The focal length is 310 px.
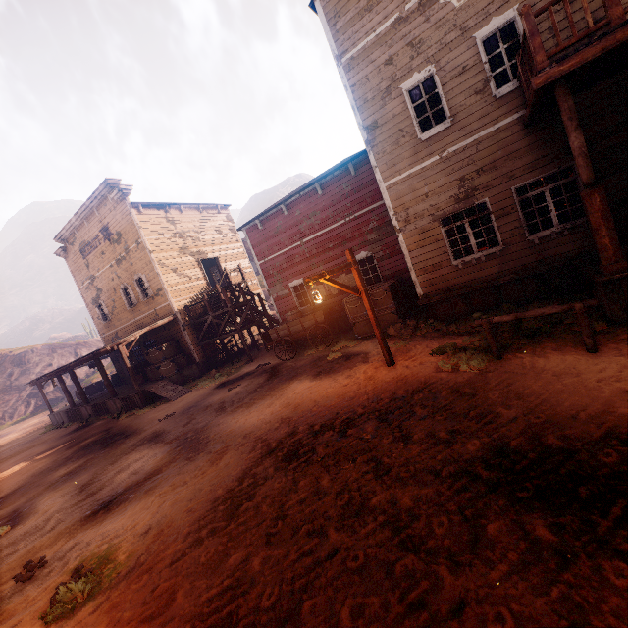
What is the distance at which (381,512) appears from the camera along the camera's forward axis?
12.7 ft

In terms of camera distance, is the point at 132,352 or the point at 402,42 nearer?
the point at 402,42

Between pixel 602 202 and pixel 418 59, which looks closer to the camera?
pixel 602 202

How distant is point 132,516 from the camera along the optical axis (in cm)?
608

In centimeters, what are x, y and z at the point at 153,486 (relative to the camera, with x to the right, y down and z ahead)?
(-359, 386, 703)

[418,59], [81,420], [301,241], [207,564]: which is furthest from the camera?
[81,420]

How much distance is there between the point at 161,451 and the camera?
356 inches

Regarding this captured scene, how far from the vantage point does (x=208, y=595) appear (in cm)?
363

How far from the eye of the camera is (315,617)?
2.95 m

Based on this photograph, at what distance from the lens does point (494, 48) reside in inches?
492

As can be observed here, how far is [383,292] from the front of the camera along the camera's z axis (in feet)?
40.0

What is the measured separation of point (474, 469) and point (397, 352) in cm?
566

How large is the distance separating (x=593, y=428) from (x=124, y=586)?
21.3 feet

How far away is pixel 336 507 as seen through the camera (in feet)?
13.9

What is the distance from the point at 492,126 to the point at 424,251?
371 centimetres

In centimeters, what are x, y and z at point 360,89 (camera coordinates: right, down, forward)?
(146, -701, 981)

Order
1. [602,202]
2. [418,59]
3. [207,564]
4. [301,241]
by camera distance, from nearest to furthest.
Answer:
1. [207,564]
2. [602,202]
3. [418,59]
4. [301,241]

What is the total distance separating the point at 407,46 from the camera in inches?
351

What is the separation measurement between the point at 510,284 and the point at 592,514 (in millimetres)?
7786

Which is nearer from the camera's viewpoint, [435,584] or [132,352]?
[435,584]

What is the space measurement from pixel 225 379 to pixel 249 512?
1164 cm

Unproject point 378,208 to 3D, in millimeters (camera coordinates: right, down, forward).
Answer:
(2744, -4504, 13406)

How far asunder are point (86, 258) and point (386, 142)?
2228cm
